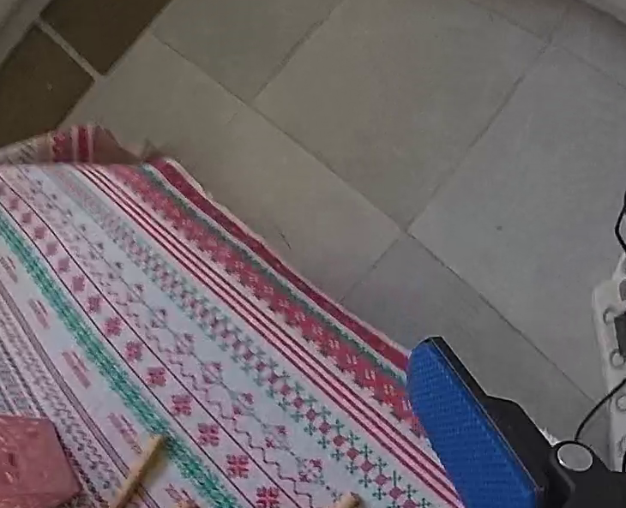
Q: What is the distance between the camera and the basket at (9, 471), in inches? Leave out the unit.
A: 11.8
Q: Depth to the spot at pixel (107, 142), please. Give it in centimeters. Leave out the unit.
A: 59.9
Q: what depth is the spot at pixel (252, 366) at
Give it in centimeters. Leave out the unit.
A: 32.6
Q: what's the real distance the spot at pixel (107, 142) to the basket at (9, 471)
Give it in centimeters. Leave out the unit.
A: 42.2
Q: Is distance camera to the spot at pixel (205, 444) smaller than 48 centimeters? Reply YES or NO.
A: YES
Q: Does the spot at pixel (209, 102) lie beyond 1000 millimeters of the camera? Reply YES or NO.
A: NO
